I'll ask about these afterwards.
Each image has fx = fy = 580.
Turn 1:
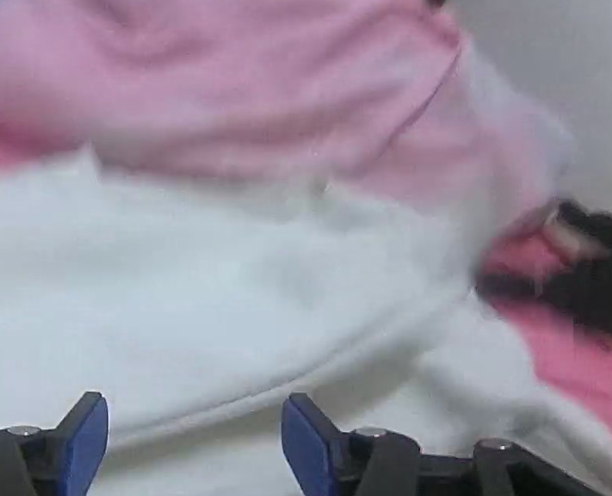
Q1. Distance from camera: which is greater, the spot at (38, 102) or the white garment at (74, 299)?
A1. the spot at (38, 102)

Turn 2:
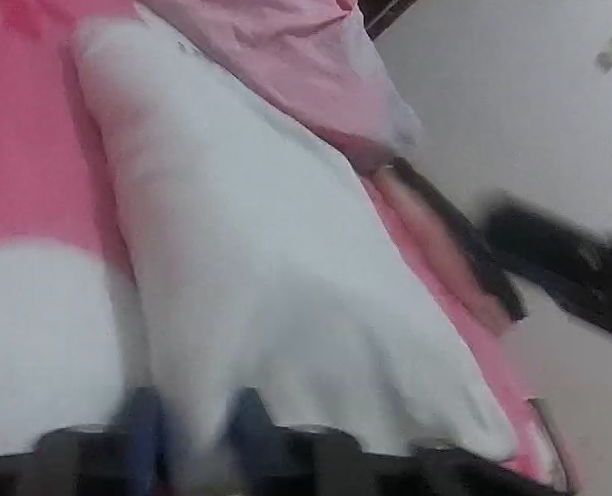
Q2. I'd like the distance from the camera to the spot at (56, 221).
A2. approx. 18.4 cm

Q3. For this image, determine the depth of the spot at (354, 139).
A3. approx. 83.3 cm

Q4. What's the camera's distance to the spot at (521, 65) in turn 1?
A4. approx. 175.9 cm

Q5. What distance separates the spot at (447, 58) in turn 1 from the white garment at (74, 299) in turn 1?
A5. approx. 46.1 cm

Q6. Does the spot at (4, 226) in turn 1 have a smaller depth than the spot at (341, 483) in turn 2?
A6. no

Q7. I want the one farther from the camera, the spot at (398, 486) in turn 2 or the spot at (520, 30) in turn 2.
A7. the spot at (520, 30) in turn 2

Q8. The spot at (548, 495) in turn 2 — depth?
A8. approx. 8.0 cm

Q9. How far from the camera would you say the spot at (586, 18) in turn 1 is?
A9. approx. 155.7 cm

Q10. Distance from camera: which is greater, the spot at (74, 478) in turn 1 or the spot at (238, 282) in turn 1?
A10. the spot at (238, 282) in turn 1

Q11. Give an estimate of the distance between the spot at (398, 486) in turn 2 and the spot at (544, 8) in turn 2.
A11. approx. 225.3 cm

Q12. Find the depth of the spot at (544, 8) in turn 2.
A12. approx. 192.2 cm

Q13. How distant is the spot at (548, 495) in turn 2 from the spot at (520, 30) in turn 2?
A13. approx. 220.7 cm

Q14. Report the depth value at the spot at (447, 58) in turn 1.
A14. approx. 56.5 cm

